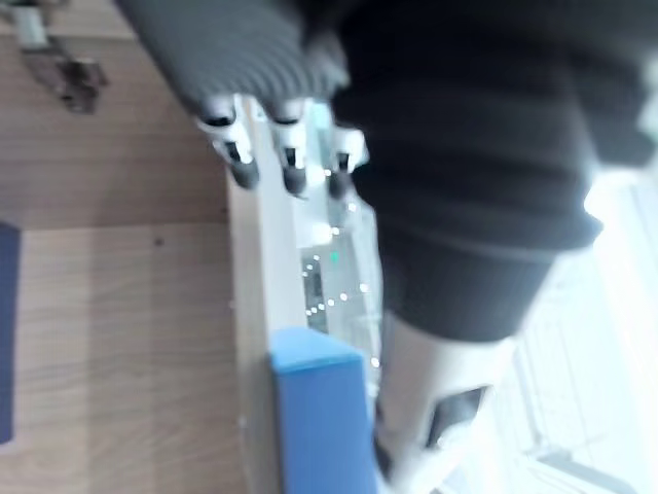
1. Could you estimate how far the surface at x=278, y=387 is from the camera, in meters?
around 0.140 meters
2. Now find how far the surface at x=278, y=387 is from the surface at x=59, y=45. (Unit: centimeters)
around 22.7 centimeters
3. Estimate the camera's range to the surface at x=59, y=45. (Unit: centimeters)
around 17.6 centimeters
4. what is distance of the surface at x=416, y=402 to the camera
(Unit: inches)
around 3.1 inches
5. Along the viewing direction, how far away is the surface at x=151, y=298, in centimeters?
around 44.6 centimeters
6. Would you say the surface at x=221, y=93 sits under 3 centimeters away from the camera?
nope
